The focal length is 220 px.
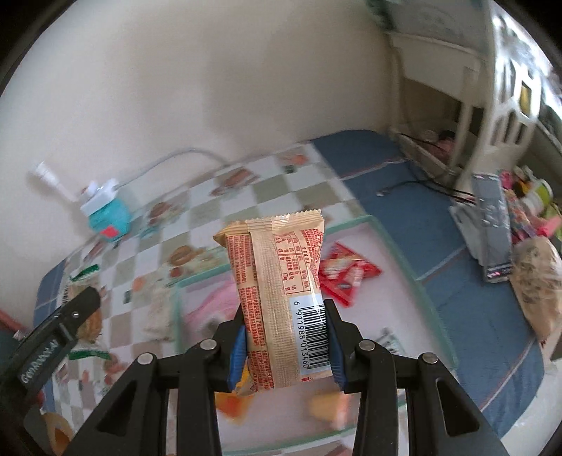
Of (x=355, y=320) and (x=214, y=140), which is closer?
(x=355, y=320)

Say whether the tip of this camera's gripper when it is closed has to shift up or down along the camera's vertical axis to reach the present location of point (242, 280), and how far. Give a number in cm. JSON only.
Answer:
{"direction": "up", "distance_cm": 2.0}

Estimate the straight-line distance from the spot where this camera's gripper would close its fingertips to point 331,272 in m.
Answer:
0.11

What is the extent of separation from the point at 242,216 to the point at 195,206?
12.2 centimetres

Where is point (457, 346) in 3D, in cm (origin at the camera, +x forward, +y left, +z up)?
(18.4, -21.7, -12.4)

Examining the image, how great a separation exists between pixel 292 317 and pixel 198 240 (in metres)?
0.30

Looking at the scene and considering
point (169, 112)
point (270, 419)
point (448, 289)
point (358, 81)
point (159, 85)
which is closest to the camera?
point (270, 419)

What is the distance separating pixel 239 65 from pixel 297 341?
0.46 m

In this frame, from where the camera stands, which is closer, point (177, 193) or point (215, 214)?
point (215, 214)

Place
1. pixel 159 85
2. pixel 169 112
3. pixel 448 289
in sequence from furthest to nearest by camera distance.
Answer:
pixel 169 112
pixel 159 85
pixel 448 289

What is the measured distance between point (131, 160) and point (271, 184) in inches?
12.67

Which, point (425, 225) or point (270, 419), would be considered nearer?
point (270, 419)

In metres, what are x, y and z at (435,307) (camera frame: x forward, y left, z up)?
(0.221, -0.194, -0.077)

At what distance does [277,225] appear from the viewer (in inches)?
4.38

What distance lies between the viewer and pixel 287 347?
3.60 inches

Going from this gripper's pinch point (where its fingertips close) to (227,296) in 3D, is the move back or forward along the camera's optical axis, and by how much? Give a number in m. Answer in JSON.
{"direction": "forward", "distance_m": 0.108}

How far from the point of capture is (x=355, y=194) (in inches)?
13.63

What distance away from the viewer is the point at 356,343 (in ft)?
0.25

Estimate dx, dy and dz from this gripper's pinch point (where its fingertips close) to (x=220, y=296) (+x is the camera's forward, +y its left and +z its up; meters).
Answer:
(0.108, 0.075, -0.020)

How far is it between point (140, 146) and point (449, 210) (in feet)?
2.03

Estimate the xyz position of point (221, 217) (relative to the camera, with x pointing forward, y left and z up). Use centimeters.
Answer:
(37.1, 11.2, 5.3)

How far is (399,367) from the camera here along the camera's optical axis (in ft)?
0.21

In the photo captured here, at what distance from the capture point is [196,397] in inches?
1.89

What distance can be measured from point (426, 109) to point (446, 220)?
0.43m

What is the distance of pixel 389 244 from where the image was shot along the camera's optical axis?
0.839 ft

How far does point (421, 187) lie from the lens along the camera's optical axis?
335mm

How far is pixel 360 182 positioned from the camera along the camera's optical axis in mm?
362
